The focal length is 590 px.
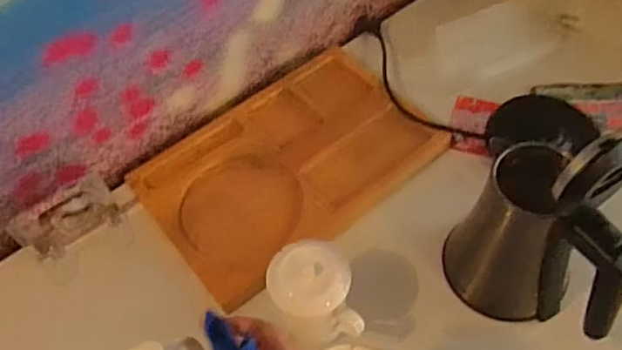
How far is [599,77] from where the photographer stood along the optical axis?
905mm

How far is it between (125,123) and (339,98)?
0.29 m

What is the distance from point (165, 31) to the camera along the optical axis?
705 mm

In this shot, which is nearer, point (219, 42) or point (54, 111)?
point (54, 111)

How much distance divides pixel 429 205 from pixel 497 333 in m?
0.17

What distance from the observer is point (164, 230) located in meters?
0.73

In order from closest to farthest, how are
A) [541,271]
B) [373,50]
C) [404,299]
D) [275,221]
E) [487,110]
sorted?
1. [541,271]
2. [404,299]
3. [275,221]
4. [487,110]
5. [373,50]

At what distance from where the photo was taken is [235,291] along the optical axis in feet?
2.24

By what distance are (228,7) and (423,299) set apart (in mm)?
427

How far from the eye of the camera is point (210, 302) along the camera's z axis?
0.68 metres

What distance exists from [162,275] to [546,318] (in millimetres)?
437

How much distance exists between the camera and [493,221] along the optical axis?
1.975 feet

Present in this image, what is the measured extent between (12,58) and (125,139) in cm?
18.7

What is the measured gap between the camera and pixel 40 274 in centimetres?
71.2

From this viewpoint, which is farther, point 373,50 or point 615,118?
point 373,50

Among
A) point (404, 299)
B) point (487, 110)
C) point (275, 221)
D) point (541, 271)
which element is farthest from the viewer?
point (487, 110)

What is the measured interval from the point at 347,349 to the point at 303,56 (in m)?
0.45

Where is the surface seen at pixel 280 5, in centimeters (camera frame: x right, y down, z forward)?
(-4.2, -22.9, 80.0)

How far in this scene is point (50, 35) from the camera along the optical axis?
0.62 meters

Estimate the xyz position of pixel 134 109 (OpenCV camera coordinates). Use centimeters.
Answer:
(-22.5, -8.4, 75.2)

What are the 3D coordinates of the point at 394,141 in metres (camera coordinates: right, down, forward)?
(0.109, -0.044, 0.772)

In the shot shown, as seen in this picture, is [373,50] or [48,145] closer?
[48,145]

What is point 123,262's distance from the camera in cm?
72.0
